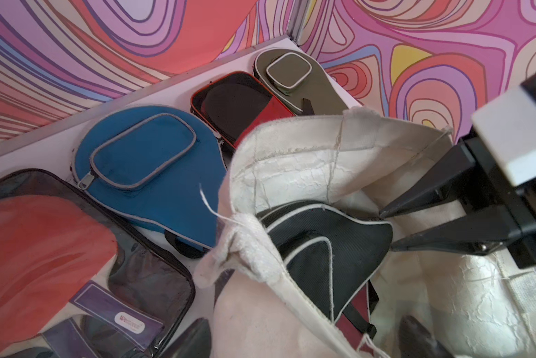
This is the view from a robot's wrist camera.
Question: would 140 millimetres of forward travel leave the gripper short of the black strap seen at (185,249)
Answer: Yes

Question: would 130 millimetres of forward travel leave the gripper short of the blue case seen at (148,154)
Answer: Yes

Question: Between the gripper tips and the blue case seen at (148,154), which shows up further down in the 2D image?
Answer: The gripper tips

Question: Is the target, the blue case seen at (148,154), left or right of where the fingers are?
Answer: Left

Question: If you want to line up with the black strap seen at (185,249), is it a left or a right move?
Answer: Left

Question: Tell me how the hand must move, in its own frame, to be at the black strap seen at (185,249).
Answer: 177 millimetres left, 131 millimetres down, 219 millimetres forward

